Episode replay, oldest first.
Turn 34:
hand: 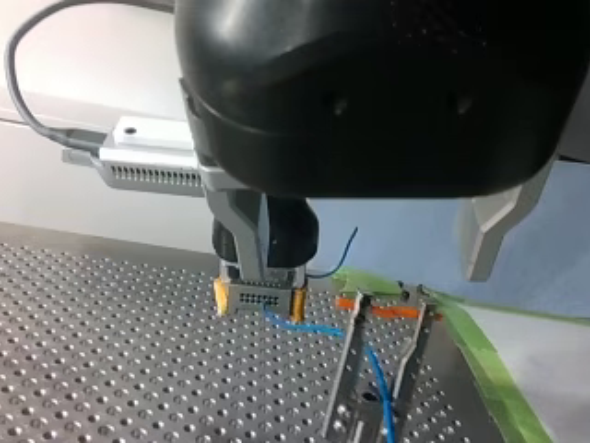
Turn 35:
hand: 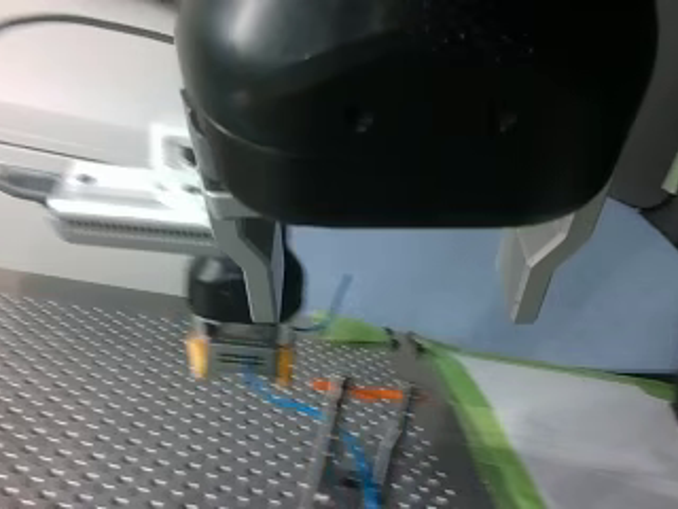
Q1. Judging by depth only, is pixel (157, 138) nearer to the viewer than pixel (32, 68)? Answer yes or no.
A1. yes

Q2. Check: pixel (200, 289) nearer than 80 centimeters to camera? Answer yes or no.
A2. yes

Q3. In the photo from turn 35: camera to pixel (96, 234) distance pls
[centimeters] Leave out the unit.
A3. 28

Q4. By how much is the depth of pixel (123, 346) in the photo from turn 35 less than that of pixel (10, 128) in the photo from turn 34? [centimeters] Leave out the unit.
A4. 51

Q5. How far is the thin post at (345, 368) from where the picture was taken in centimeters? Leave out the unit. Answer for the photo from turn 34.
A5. 21

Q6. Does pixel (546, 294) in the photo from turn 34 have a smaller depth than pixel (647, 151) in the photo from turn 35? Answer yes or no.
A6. yes

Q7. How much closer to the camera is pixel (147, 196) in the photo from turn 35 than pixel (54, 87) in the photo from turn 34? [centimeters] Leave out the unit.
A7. 84

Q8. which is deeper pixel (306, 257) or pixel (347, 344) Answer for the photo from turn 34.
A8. pixel (306, 257)

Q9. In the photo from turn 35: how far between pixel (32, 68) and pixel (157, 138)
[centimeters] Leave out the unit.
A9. 93

